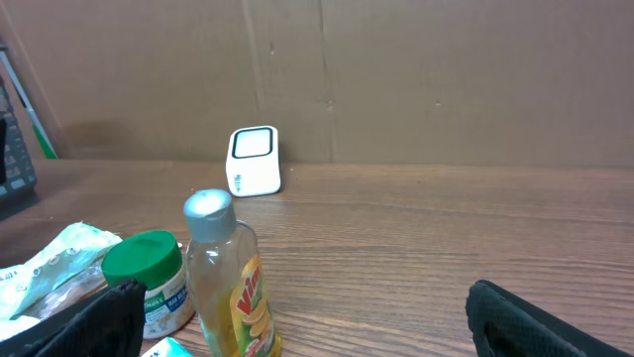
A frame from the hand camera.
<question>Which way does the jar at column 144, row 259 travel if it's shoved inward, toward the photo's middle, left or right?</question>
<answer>right</answer>
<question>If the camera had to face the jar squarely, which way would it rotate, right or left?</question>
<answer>left</answer>
